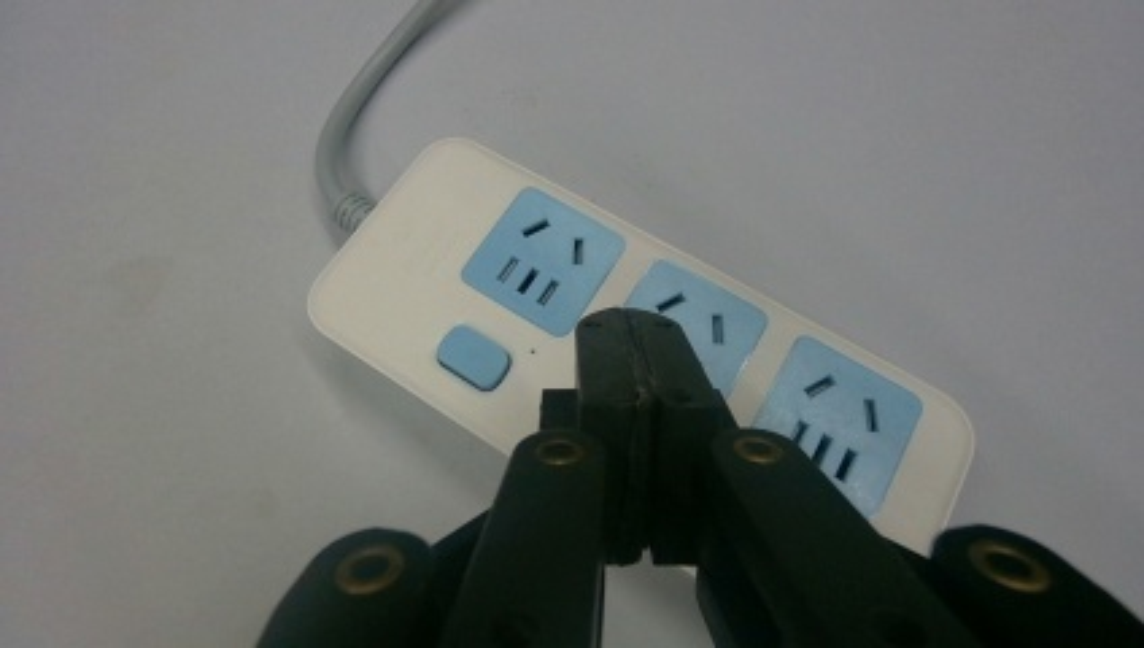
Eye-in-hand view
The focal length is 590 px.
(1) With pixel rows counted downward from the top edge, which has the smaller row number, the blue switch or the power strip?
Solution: the power strip
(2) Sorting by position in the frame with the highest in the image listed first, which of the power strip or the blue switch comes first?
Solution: the power strip
